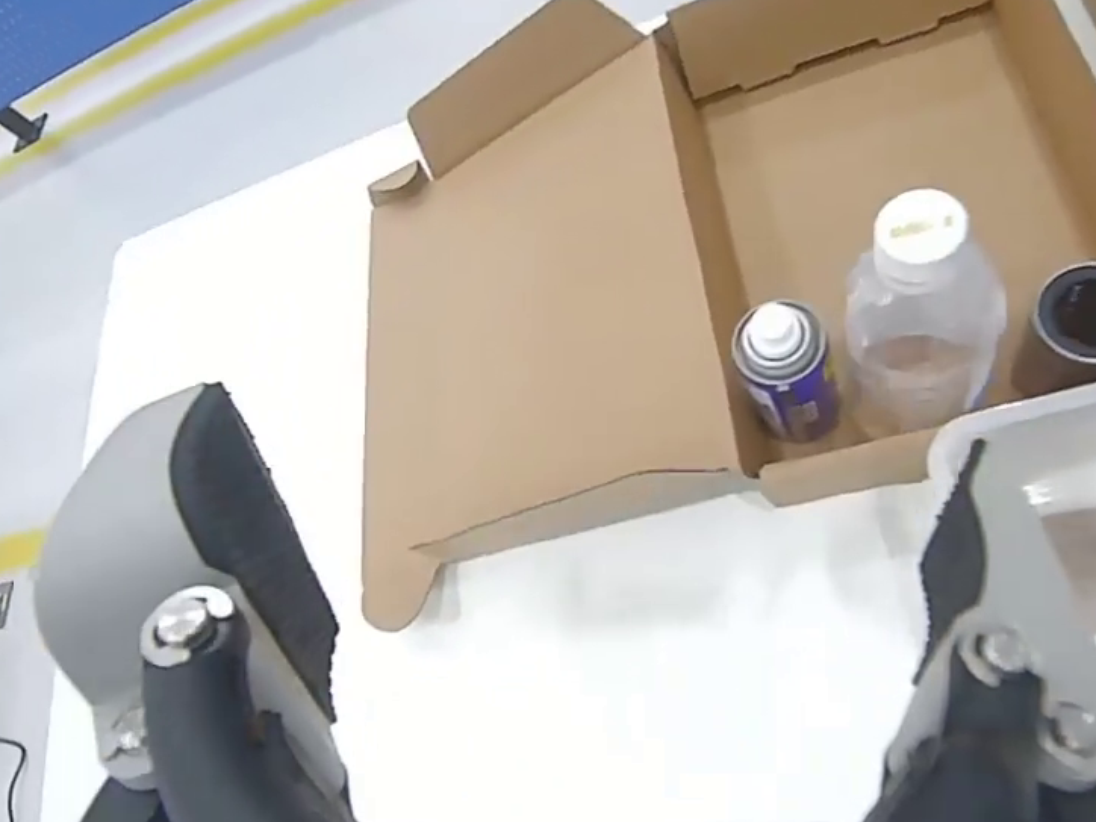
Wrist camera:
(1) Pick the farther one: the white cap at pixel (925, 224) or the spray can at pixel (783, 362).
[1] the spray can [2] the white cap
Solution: [1]
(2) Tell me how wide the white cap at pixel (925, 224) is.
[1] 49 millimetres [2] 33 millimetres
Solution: [2]
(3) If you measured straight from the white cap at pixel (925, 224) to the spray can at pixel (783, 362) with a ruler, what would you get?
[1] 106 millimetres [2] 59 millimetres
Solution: [1]
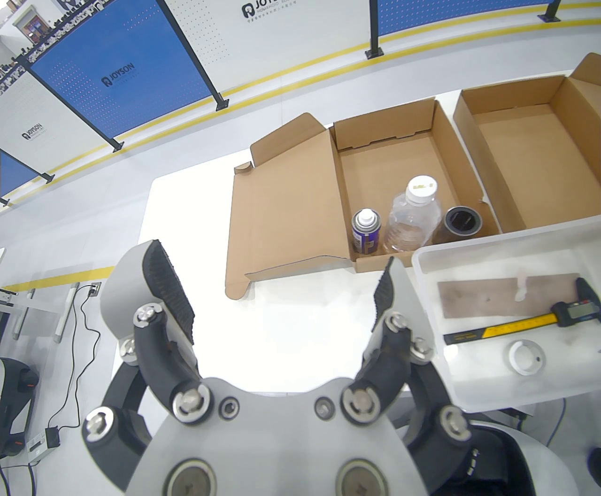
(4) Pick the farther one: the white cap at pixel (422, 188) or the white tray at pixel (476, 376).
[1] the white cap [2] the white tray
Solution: [2]
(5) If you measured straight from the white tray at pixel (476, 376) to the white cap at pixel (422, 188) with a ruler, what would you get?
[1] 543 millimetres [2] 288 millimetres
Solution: [2]
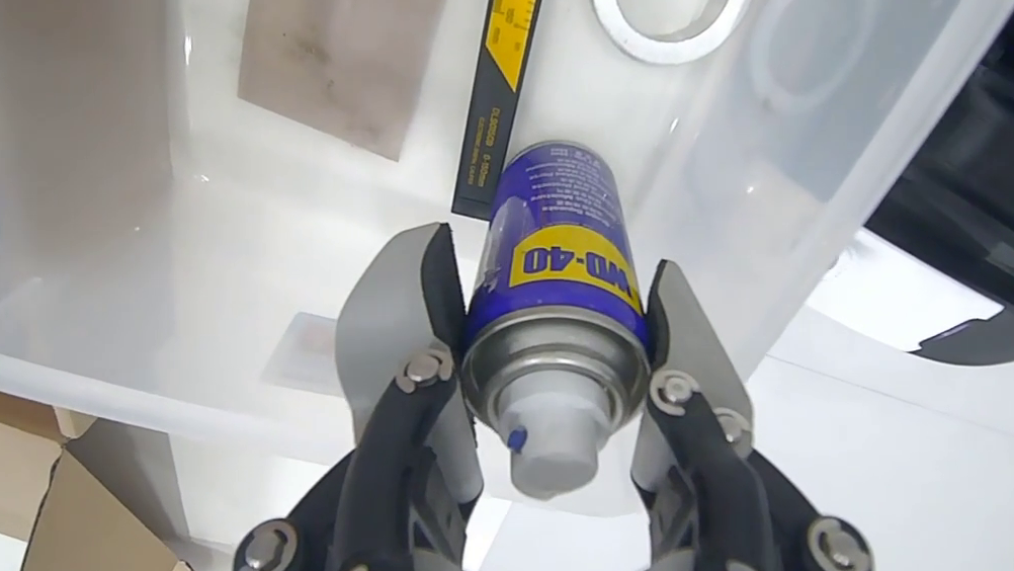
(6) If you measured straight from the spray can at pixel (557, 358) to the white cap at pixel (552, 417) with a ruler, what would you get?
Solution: 12 millimetres
